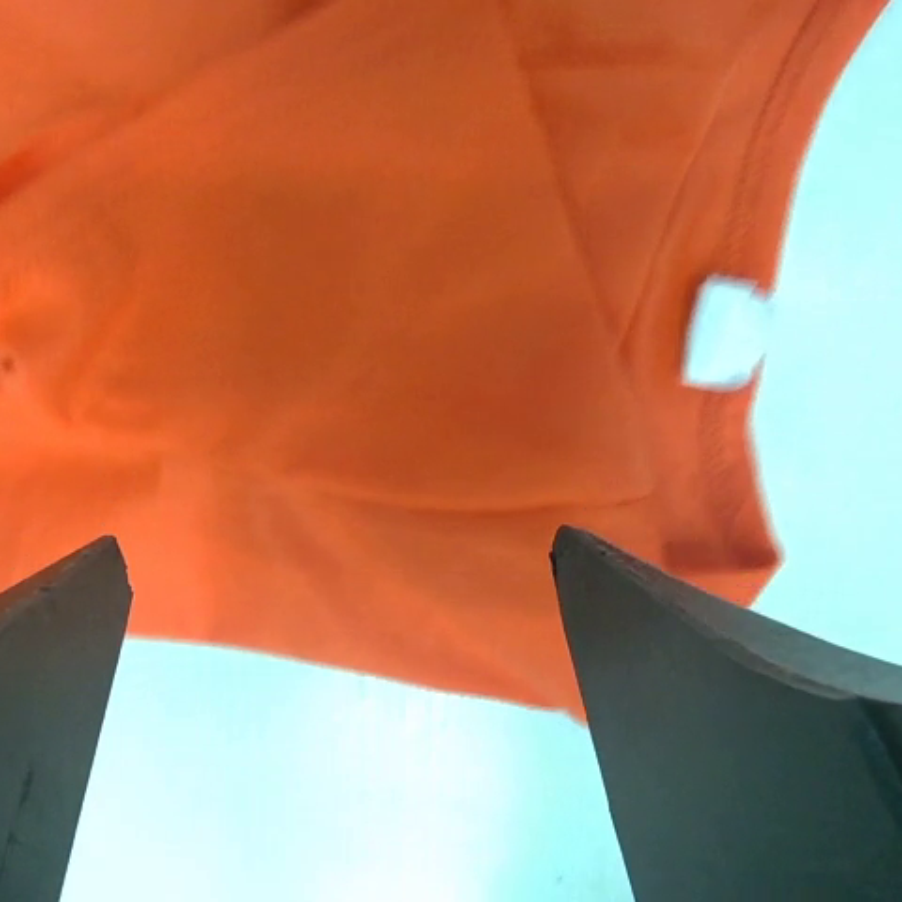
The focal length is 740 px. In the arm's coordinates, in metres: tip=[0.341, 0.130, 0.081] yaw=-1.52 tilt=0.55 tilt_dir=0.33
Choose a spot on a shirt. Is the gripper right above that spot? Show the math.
Shirt: pixel (309, 320)
Where the gripper would land: (380, 447)
Offset right in the picture ≈ -0.020 m
Offset up in the picture ≈ 0.035 m
Picture right, in the arm's axes = (cos(yaw), sin(yaw)) = (cos(-1.52), sin(-1.52)) = (0.051, -0.999)
Picture up, in the arm's axes = (-sin(yaw), cos(yaw)) = (0.999, 0.051)
Move = offset right · picture right + offset up · picture up = -0.020 · (0.051, -0.999) + 0.035 · (0.999, 0.051) = (0.034, 0.022) m
Target = tip + move = (0.341, 0.130) + (0.034, 0.022) = (0.375, 0.152) m
Distance to move = √(0.034² + 0.022²) = 0.040 m
Lined up (within 0.02 m)? 0.040 ≥ 0.02, so no
